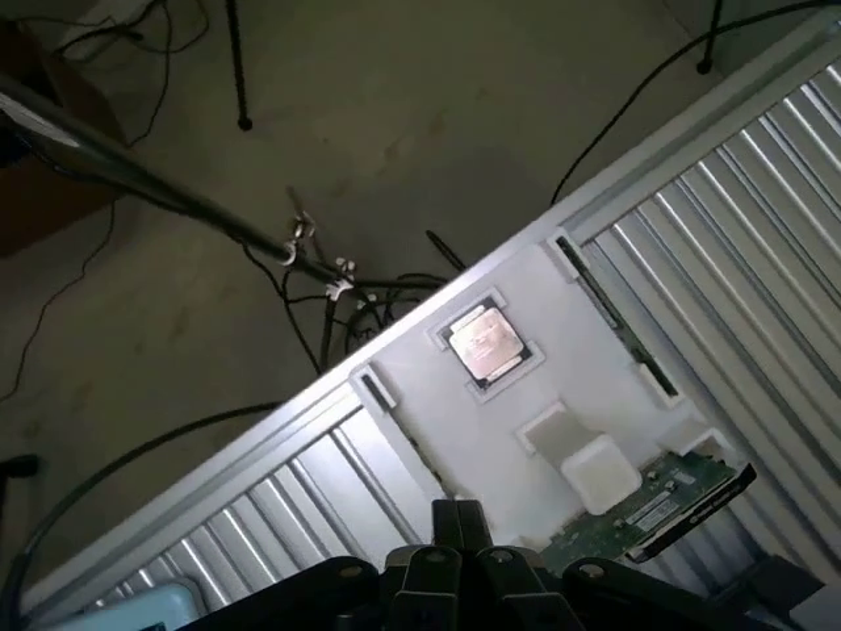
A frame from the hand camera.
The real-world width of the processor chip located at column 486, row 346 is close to 1.7 in.
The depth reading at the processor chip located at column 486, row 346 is 14.5 in.
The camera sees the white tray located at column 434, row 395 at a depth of 15.0 in.
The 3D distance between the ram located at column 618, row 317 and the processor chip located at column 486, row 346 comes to 3.6 in.
